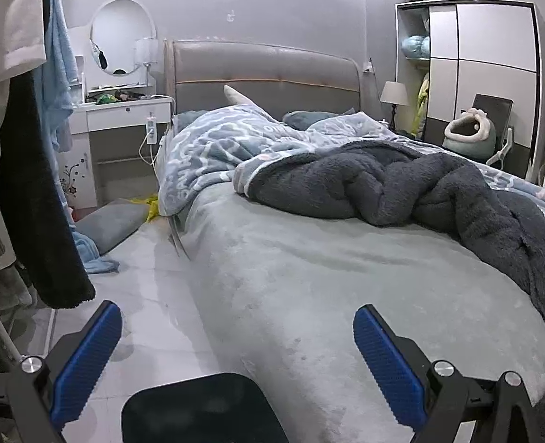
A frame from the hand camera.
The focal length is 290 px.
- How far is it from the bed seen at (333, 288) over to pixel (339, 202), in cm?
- 24.6 centimeters
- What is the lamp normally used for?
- It is used to give light in a room.
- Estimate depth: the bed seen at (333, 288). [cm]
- 39.1 centimeters
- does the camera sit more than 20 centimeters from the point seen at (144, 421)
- yes
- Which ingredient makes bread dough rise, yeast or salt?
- Yeast.
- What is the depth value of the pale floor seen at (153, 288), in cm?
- 101.4 centimeters
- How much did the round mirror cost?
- Can't tell from the photo.
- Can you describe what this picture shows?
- It shows a bedroom with a large bed covered in rumpled grey and patterned bedding, a white dressing table with a round mirror, a wardrobe, and gripper fingers at the bottom edge.
